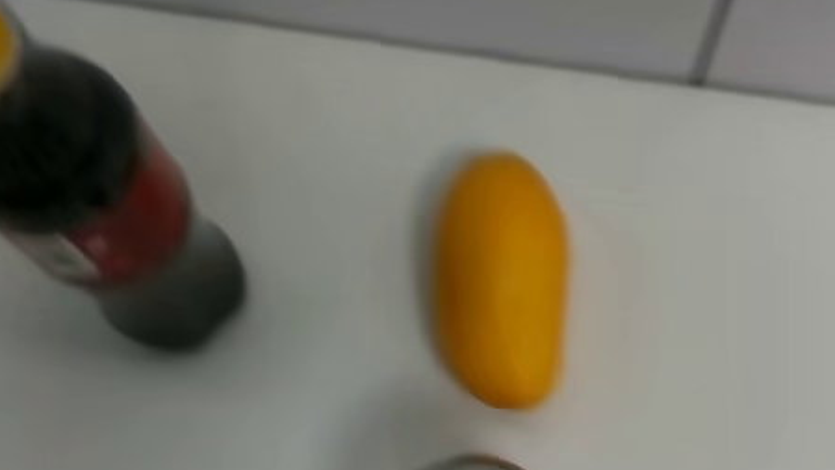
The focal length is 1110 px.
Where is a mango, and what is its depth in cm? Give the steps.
Pixel: (500, 275)
Edge pixels: (431, 280), (568, 280)
Apparent size = 568 − 431 = 137 px
Actual size ≈ 6.2 cm
Distance = focal length × actual size ÷ apparent size = 1110 × 6.2 ÷ 137 = 50.2 cm
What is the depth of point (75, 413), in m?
0.50
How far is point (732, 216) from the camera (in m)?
0.53
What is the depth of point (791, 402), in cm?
49.9
